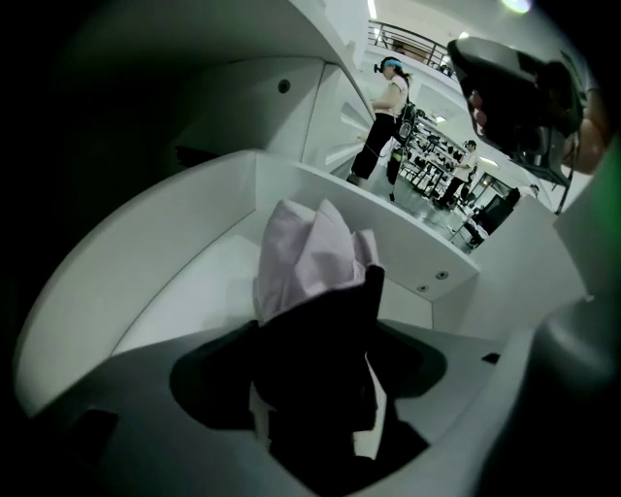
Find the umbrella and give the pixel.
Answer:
(310,252)

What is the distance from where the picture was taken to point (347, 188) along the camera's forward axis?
16.2 centimetres

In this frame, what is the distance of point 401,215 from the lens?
0.509 ft

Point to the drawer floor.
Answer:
(184, 281)
